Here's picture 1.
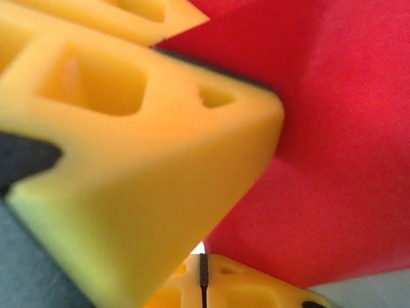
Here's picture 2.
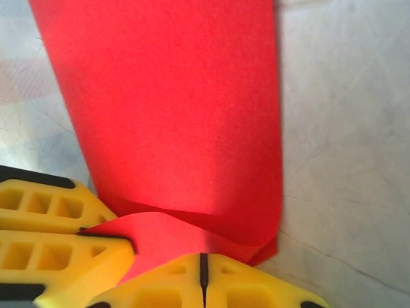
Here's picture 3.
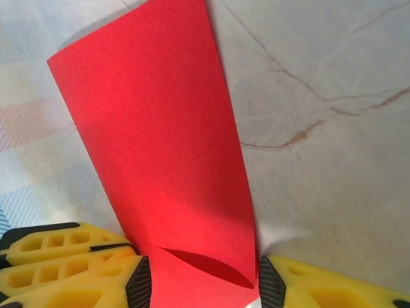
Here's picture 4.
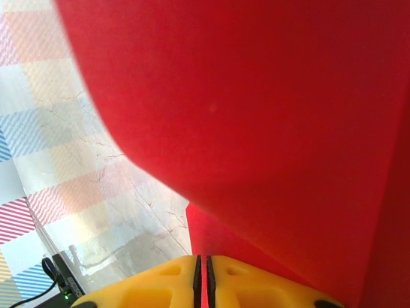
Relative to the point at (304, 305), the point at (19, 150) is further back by 0.348 m.
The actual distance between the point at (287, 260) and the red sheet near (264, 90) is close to 0.040 m.
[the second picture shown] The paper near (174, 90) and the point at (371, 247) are 0.062 m apart.
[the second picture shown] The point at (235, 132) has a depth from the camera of 0.075 m.
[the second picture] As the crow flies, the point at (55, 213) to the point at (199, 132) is 0.076 m.
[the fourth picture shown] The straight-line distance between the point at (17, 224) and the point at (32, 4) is 0.599 m.
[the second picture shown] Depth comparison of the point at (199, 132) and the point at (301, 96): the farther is the point at (199, 132).
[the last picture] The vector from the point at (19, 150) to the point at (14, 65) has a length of 0.200 m.
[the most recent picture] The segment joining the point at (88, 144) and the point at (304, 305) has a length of 0.136 m.
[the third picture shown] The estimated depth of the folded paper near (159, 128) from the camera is 0.103 m.
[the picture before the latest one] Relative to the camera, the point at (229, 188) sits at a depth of 0.091 m.
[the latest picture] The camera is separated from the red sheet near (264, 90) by 0.059 m.
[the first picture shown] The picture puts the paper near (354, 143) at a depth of 0.044 m.
